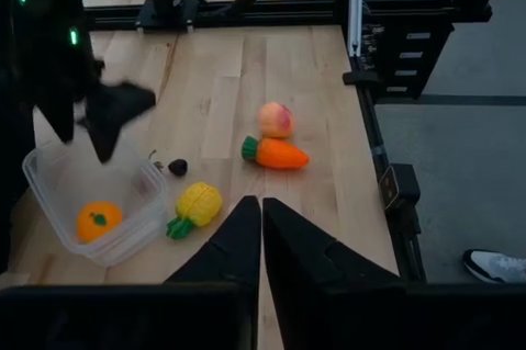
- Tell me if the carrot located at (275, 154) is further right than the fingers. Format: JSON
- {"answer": true}
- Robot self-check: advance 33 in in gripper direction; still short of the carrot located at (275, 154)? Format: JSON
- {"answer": false}
